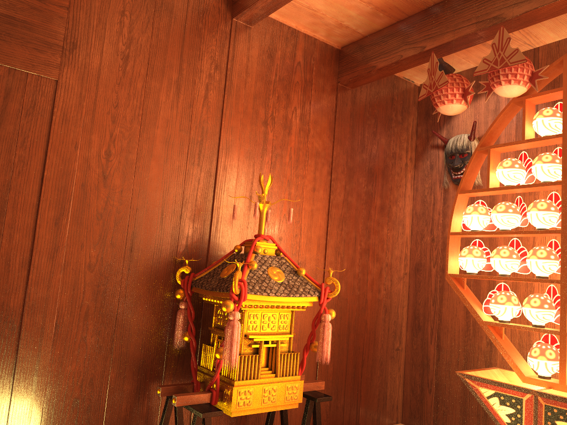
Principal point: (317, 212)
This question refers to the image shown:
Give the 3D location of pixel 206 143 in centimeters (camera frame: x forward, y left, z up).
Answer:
(261, 59, 37)

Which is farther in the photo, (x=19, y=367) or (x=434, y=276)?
(x=434, y=276)

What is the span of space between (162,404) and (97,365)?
1.27 feet

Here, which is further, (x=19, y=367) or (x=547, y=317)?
(x=547, y=317)

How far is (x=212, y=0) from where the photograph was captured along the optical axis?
8.75 feet

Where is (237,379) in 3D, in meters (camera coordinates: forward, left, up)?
(2.12, 0.35, -0.72)

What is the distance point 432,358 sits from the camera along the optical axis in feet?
10.9

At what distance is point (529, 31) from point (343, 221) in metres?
1.59

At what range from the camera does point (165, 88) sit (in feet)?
8.12

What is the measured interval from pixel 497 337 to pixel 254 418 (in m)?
1.37

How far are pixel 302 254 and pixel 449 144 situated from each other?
51.1 inches

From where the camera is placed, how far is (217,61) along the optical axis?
2671 mm

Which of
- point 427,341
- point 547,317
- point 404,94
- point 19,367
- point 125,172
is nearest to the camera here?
point 19,367

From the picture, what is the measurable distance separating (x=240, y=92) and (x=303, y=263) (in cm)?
107

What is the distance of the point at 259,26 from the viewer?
112 inches

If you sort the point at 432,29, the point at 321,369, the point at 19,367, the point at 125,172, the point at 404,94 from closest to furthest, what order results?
the point at 19,367
the point at 125,172
the point at 432,29
the point at 321,369
the point at 404,94

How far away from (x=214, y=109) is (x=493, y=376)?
6.53 feet

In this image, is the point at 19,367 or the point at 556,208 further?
the point at 556,208

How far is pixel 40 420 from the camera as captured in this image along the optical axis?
205 centimetres

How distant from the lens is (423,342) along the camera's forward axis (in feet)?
11.2

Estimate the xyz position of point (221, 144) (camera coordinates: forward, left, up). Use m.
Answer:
(2.65, 0.52, 0.37)

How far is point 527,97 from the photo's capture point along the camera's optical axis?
7.79 feet

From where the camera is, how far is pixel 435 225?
347 centimetres
